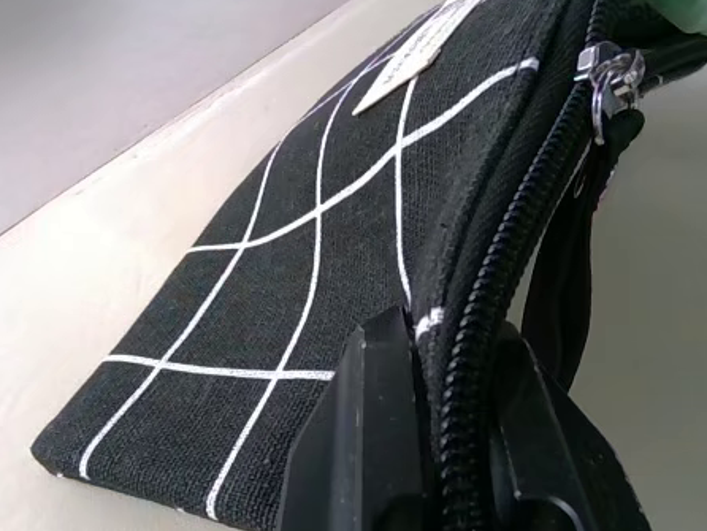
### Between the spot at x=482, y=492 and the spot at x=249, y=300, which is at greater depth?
The spot at x=249, y=300.

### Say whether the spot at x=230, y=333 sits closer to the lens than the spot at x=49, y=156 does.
Yep.

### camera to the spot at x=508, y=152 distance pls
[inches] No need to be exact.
3 inches.

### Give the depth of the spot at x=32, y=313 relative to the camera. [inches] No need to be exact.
6 inches.

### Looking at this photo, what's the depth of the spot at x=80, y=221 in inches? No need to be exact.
7 inches.

